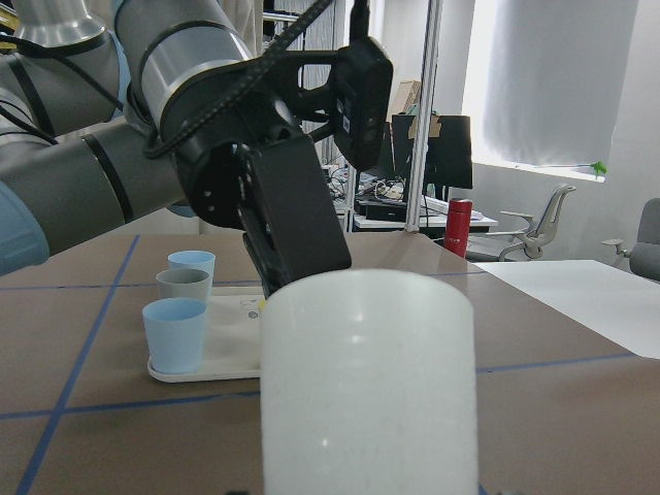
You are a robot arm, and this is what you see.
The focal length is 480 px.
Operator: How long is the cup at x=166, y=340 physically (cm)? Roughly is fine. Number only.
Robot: 10
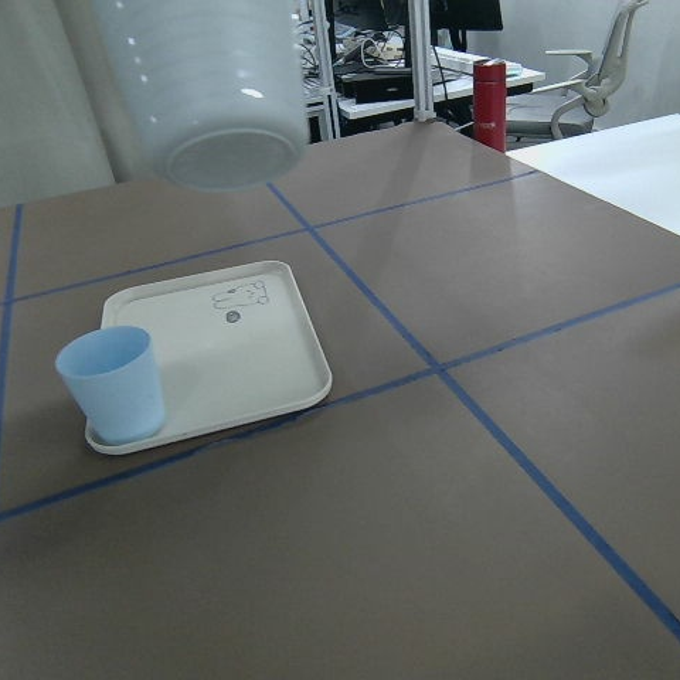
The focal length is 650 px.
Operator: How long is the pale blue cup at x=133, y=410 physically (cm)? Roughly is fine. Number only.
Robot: 10
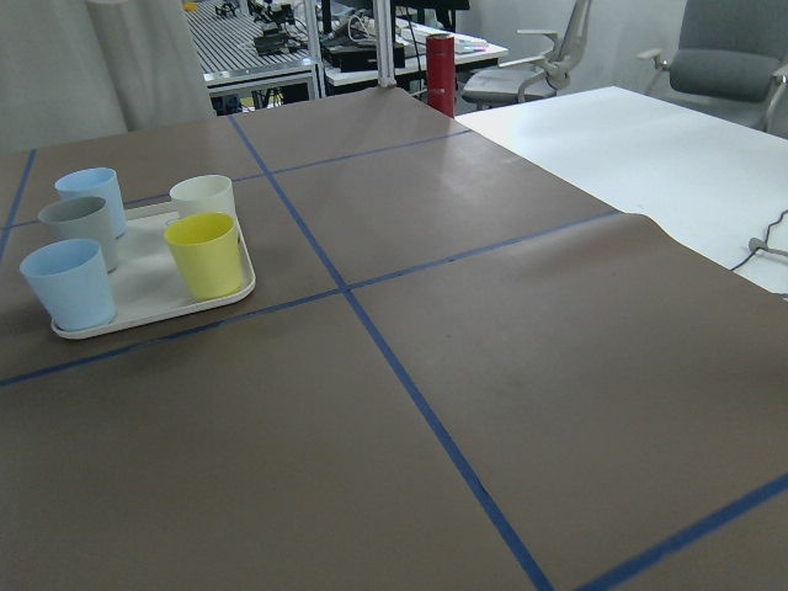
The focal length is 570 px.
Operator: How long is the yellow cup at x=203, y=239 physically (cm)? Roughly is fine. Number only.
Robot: 10
